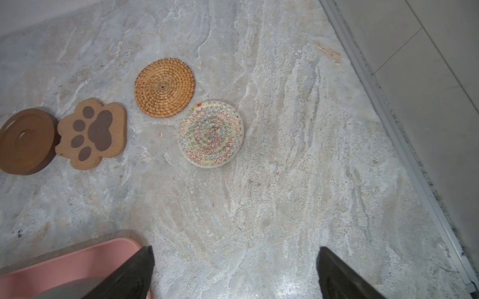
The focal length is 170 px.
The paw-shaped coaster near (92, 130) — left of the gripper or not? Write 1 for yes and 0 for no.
1
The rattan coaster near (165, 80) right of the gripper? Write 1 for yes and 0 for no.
0
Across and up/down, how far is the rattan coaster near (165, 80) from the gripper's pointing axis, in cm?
The alignment correction needed for the rattan coaster near (165, 80) in the end effector's frame is 11.1 cm to the left and 7.3 cm up.
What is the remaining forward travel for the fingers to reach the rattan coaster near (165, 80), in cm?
Only counting the approach direction, the rattan coaster near (165, 80) is forward of the fingertip plane by 26.4 cm.
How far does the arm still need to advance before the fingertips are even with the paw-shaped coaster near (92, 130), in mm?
The remaining forward travel before the fingers are even with the paw-shaped coaster near (92, 130) is 218 mm.
